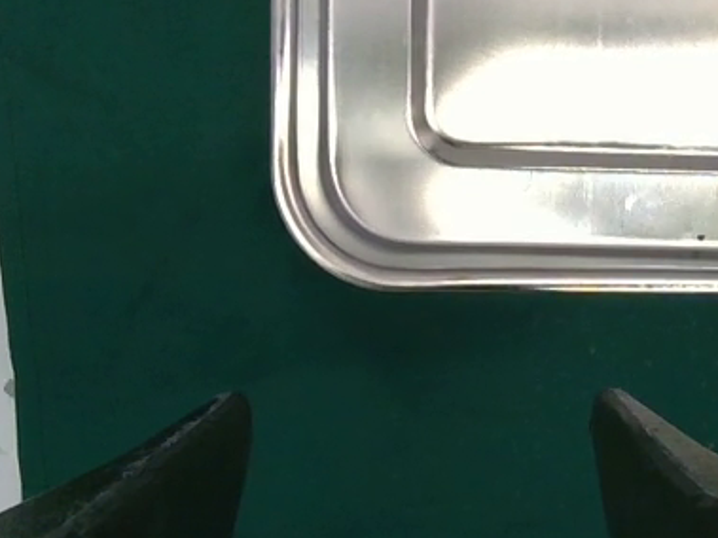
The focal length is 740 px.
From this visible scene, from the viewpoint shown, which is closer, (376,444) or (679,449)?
(679,449)

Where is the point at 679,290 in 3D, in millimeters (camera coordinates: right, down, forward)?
(97, 7, 214)

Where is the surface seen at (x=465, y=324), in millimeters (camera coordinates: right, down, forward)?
(33, 17, 227)

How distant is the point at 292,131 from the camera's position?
8.84 inches

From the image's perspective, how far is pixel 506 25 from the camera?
0.218 metres

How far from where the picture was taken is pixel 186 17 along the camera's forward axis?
0.735 feet

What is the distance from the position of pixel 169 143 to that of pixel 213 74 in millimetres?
24

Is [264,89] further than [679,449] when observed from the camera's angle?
Yes

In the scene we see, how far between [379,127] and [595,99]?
0.066 m

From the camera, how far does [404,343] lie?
22.9 cm

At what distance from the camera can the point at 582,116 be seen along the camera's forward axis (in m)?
0.219

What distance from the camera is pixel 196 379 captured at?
235 millimetres

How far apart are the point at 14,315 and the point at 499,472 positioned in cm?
15.6

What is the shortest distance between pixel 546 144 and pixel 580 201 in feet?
0.067

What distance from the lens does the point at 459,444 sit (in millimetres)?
231

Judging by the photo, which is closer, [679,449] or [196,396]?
[679,449]

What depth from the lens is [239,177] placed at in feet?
0.747

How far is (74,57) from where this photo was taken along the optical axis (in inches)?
8.97

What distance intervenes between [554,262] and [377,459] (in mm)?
83

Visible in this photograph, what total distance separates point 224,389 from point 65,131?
89 millimetres

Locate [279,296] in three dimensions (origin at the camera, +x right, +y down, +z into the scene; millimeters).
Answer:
(-23, 8, 231)
